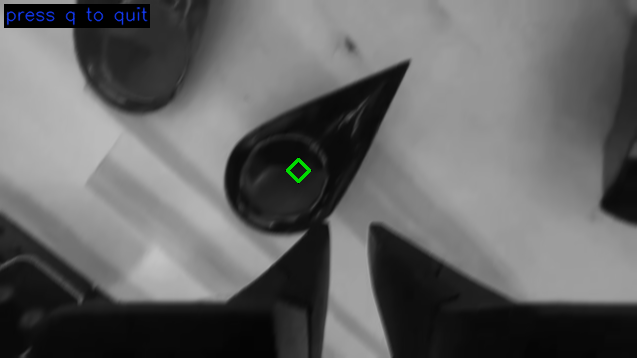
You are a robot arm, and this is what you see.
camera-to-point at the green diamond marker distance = 13.3 centimetres.
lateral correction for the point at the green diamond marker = 2.0 centimetres to the left.
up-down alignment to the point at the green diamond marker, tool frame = 1.3 centimetres up.
